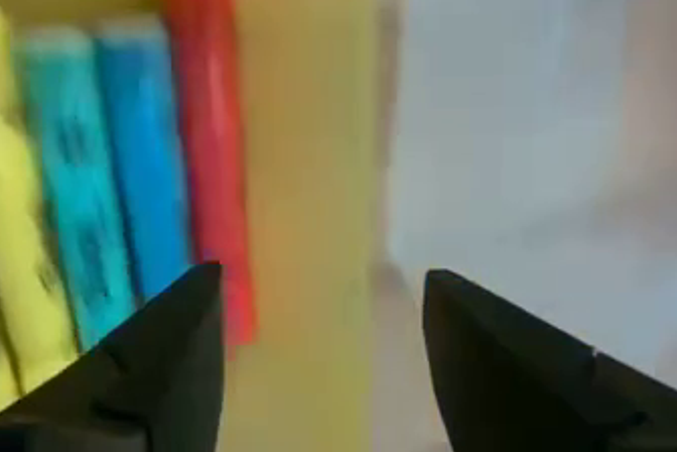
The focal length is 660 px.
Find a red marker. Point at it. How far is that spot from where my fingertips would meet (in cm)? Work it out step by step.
Where the fingertips would meet: at (334, 295), depth: about 11.0 cm
Red marker: at (208, 116), depth: about 17.1 cm
Ahead = object depth - fingertip depth = 17.1 - 11.0 = 6.1 cm
Right of the fingertips: about -2.7 cm
Down from the fingertips: about -3.6 cm
Distance = sqrt(ahead^2 + right^2 + down^2) = sqrt(6.1^2 + (-2.7)^2 + (-3.6)^2) = 7.6 cm
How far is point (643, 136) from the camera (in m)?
0.285
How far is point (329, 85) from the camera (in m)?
0.204
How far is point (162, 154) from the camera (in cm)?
16.7
